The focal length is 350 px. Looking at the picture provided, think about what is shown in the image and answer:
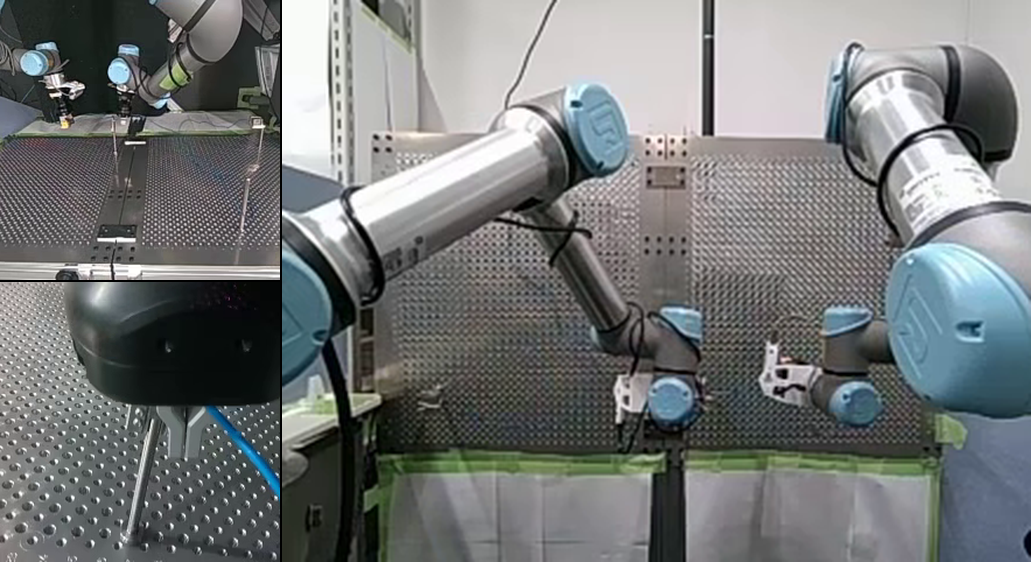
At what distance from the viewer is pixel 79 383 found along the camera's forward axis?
1.389ft

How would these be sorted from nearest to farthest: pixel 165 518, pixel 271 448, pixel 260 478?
pixel 165 518 < pixel 260 478 < pixel 271 448

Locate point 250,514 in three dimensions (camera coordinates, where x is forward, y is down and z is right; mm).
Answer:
(298, 80, 94)

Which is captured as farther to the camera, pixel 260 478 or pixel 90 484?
pixel 260 478

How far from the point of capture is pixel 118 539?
0.862ft

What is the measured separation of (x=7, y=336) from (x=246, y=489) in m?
0.368

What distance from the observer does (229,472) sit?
0.336 meters

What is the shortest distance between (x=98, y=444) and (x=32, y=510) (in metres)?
0.093

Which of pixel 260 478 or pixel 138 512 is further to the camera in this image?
pixel 260 478

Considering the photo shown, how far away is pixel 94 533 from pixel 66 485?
0.174ft

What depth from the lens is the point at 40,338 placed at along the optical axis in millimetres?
501

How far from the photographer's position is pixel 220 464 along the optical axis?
0.344 metres

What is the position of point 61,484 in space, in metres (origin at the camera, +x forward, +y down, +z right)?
(0.297, 0.052, -0.065)

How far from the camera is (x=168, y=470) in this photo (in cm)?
32.9

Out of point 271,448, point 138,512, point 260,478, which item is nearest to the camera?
point 138,512

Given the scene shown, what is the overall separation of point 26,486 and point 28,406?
11.5 centimetres

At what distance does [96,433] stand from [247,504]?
16.0 centimetres

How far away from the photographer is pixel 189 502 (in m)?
0.300

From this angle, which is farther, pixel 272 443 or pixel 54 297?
pixel 54 297

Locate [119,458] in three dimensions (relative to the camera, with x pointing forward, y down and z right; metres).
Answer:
(0.332, 0.034, -0.019)

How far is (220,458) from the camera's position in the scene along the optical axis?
1.152 ft

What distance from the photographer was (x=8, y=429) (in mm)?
343

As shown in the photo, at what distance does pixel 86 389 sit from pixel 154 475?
0.148 meters
